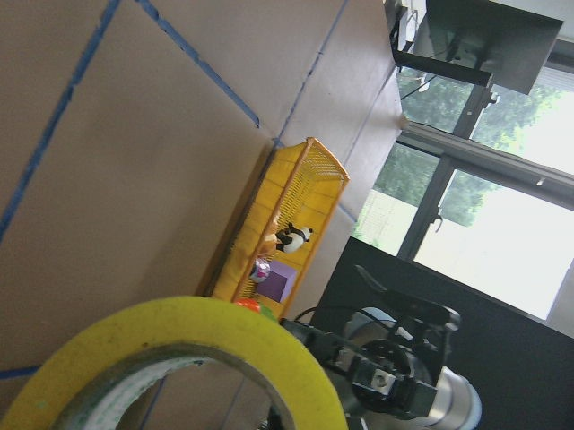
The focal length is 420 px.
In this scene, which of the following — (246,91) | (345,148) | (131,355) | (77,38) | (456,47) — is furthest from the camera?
(456,47)

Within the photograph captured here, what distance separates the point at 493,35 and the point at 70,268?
1.123 metres

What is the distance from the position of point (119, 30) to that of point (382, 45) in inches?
29.93

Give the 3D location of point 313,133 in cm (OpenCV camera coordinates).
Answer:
(5.4, -17.3, 86.4)

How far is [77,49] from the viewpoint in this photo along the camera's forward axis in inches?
14.24

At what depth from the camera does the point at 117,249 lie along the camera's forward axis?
50.7 centimetres

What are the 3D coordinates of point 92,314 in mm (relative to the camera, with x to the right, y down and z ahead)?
(-239, 120, 513)

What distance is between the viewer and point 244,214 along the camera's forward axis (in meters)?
0.748

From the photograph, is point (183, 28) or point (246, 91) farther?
point (246, 91)

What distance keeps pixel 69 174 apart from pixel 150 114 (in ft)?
0.361

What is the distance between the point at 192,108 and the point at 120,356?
447mm

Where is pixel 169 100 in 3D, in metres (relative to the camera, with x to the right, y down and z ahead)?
(-0.135, -0.134, 0.480)

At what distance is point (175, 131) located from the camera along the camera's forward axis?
0.509m

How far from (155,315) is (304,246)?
0.838m

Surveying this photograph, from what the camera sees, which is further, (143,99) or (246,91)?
(246,91)

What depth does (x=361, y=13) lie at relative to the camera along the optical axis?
0.828 metres

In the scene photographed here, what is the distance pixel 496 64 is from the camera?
1.214m

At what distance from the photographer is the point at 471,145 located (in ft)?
4.533

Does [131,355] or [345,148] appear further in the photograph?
[345,148]

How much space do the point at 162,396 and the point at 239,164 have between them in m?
0.446

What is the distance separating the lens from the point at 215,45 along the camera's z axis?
508mm

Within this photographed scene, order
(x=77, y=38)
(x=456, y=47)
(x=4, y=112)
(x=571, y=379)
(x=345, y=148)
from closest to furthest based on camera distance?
(x=4, y=112) → (x=77, y=38) → (x=345, y=148) → (x=456, y=47) → (x=571, y=379)

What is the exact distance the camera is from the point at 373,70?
3.327 ft
